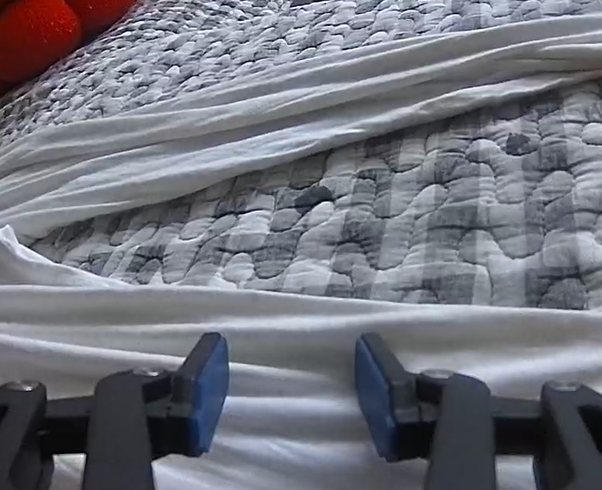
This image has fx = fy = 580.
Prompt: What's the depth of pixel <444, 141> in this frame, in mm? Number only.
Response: 223

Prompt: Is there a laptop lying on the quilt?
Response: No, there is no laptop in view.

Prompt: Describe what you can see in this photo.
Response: A quilted cover with a checked pattern is spread out, with lengths of bunched white fabric lying across it. Something rounded and brightly coloured is partly visible in the top left corner. The open jaws of a gripper reach in from the bottom edge.

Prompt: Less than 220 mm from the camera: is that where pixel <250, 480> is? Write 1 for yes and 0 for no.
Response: 1

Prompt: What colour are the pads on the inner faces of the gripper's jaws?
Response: Dark blue.

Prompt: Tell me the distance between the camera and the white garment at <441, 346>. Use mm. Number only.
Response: 159

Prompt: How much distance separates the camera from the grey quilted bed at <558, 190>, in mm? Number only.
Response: 182

